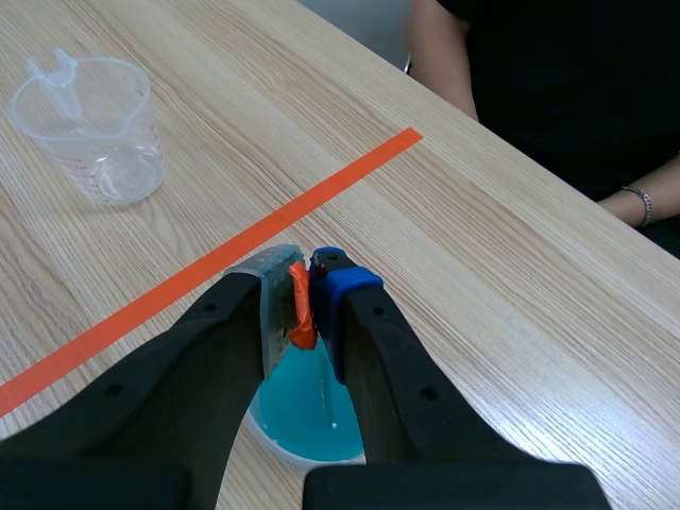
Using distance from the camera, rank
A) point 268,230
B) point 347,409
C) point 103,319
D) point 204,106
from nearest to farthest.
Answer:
point 347,409 < point 103,319 < point 268,230 < point 204,106

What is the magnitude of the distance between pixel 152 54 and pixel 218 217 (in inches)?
9.71

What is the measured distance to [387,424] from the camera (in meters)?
0.07

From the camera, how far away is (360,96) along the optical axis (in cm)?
44.5

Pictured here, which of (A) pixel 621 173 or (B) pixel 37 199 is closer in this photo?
(B) pixel 37 199

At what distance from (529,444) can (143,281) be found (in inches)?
11.76

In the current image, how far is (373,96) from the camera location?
0.45m

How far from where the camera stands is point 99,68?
320 millimetres

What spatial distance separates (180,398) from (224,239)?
0.923 ft

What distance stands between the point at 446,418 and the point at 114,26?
59.1 cm

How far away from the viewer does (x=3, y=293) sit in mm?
303

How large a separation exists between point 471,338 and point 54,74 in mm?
377

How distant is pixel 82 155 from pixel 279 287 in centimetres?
24.9

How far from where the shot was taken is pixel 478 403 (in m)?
0.28

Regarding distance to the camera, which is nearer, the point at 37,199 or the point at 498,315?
the point at 498,315

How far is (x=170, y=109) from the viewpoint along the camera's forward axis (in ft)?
1.37

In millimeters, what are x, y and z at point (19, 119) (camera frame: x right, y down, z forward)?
(-223, -91, 280)

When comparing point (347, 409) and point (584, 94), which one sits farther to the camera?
point (584, 94)

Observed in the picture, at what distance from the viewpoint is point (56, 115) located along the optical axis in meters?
0.32

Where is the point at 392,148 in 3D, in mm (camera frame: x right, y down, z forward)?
(45, -102, 407)

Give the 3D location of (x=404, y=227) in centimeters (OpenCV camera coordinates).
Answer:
(4.9, -2.1, 35.7)

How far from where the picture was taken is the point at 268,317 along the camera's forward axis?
107mm

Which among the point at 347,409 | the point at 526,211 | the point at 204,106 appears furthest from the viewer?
the point at 204,106
